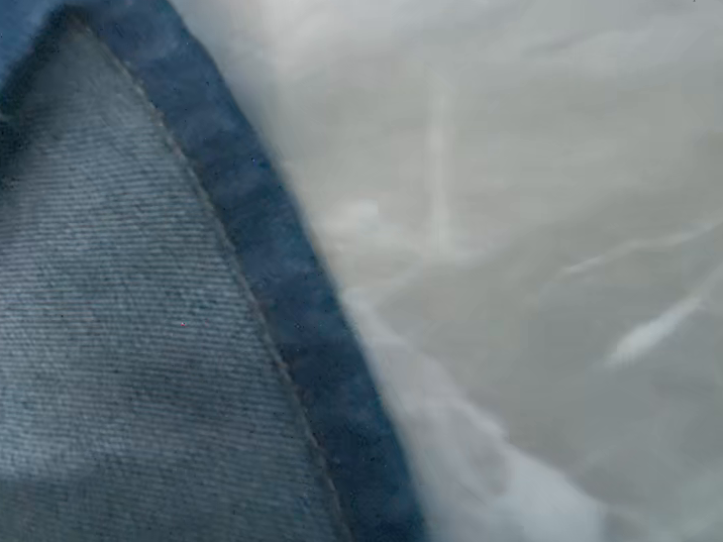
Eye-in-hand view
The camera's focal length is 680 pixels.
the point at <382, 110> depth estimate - 112 mm
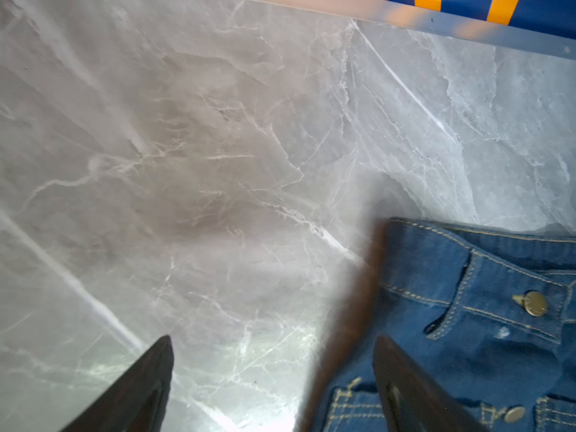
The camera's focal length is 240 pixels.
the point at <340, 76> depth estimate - 170 mm
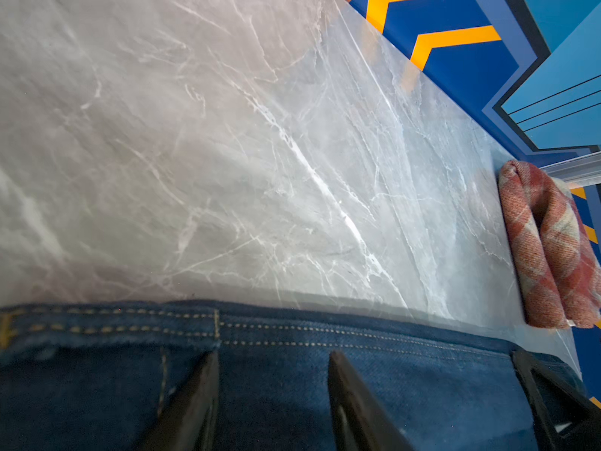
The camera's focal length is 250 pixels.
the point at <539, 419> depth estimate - 246 mm
